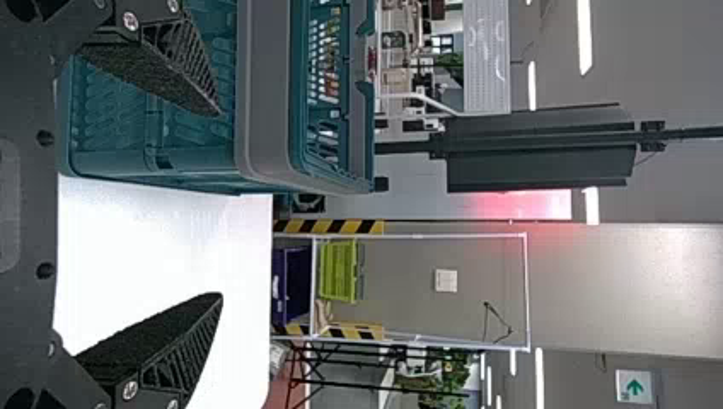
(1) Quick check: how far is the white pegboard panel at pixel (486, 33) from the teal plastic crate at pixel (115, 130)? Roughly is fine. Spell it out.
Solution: one thousand seven hundred three millimetres
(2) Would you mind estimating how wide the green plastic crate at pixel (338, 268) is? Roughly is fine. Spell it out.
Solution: two hundred six millimetres
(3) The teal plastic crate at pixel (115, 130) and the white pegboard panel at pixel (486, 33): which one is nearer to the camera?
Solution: the teal plastic crate
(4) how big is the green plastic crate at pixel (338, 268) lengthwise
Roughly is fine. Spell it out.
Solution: two hundred ninety-seven millimetres
